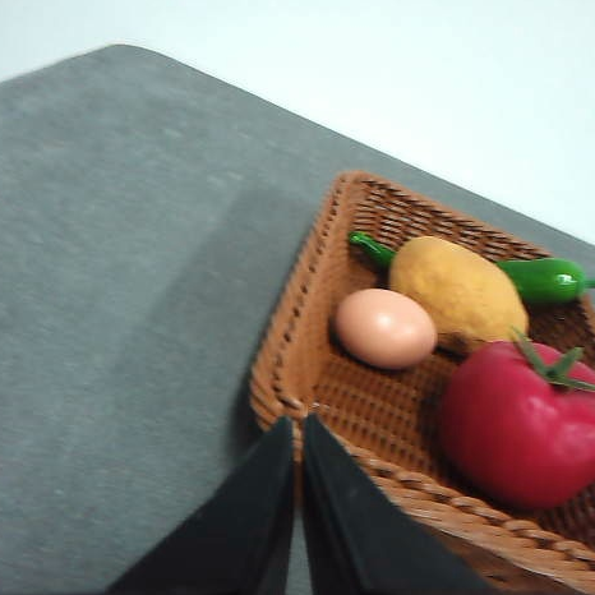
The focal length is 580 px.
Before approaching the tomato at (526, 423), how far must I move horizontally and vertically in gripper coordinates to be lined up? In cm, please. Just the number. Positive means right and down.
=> [9.5, 6.6]
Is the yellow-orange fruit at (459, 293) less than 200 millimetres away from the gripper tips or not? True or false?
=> False
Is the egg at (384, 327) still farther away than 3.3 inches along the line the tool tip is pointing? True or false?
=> True
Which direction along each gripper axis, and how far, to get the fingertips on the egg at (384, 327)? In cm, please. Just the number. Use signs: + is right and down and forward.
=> [4.6, 5.5, 18.0]
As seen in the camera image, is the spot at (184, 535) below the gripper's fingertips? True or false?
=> True
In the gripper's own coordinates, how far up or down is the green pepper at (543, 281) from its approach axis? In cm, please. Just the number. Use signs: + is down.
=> 5.9
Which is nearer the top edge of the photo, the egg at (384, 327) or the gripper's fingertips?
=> The egg at (384, 327)
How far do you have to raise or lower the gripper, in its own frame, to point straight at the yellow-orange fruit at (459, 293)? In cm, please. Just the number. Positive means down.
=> 4.9
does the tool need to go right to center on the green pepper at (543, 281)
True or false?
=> True
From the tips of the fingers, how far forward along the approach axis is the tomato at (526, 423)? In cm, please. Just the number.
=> 10.6
